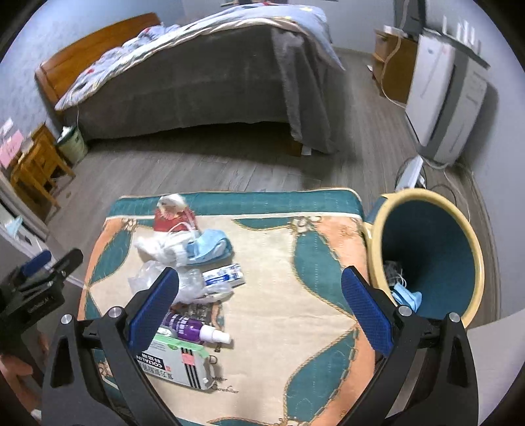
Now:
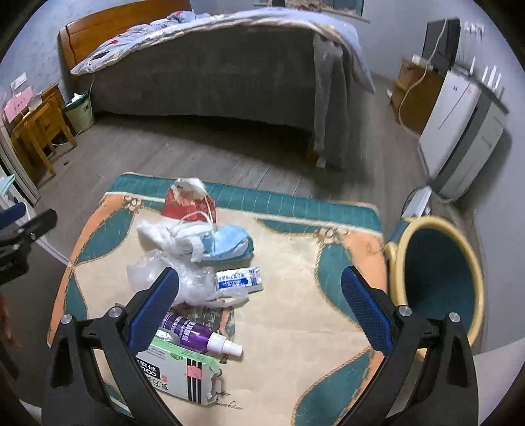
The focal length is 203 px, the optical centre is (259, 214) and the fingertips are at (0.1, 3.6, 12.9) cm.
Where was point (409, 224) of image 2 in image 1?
[387, 200]
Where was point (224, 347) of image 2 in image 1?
[214, 337]
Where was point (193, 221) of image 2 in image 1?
[177, 231]
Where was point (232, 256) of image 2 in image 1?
[214, 257]
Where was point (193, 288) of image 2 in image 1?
[183, 289]
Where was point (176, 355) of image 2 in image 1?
[172, 346]
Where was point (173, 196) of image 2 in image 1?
[160, 212]
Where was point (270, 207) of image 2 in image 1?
[244, 207]
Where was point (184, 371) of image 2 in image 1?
[181, 359]
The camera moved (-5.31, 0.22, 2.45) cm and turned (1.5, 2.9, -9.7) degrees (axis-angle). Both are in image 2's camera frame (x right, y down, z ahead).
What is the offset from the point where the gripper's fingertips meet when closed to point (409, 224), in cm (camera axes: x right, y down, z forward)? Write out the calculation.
Same point in image 1: (387, 200)
Lens distortion: too large to triangulate
Depth ≈ 25.4 cm
Right of the camera ≈ 23.6 cm
Down from the camera ≈ 1.6 cm
Offset = (right, down, depth) - fingertips = (23.6, 1.6, 25.4) - (0.1, 3.6, 12.9) = (23.5, -2.0, 12.5) cm
Between the fingers? no
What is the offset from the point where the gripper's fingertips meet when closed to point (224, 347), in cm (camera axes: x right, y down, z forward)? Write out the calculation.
Same point in image 1: (214, 337)
Lens distortion: too large to triangulate
Depth ≈ 17.8 cm
Right of the camera ≈ -3.7 cm
Down from the camera ≈ 14.1 cm
Offset = (right, down, depth) - fingertips = (-3.7, 14.1, 17.8) - (0.1, 3.6, 12.9) = (-3.8, 10.5, 4.9) cm
Between the fingers? no
